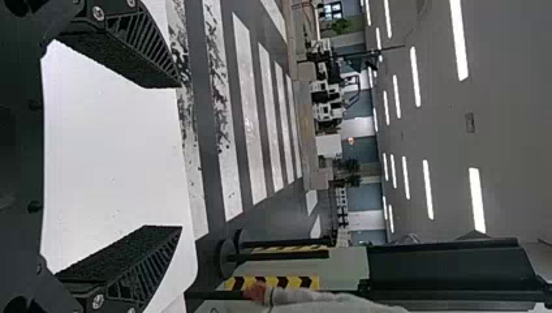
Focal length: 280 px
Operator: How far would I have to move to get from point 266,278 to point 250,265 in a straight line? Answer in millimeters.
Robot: approximately 491 mm
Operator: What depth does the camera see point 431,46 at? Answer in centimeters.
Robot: approximately 484.9 cm
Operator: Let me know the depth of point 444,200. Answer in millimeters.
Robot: approximately 4998 mm
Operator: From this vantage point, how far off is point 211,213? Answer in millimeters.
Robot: approximately 2301 mm
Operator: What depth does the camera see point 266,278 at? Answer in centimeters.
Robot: approximately 232.8 cm
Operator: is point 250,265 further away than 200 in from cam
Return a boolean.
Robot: false
